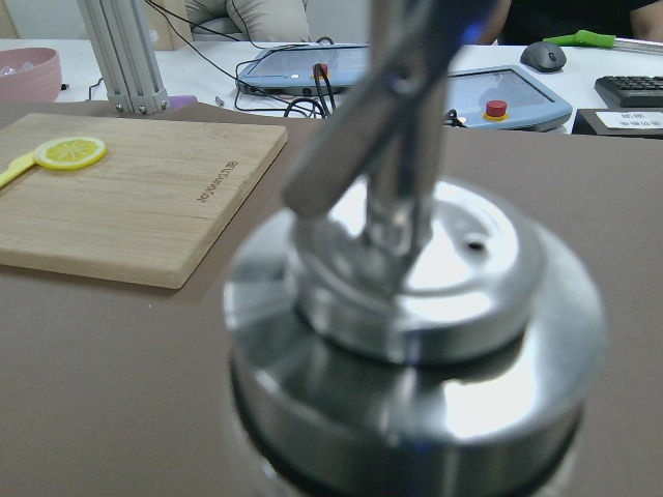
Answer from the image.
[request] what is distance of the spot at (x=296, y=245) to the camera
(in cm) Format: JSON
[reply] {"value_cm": 13.3}
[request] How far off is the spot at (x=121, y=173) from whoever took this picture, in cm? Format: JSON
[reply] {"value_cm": 47.2}
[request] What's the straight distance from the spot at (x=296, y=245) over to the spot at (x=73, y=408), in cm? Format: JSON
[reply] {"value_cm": 22.3}
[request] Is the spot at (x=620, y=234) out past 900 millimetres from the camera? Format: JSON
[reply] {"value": false}
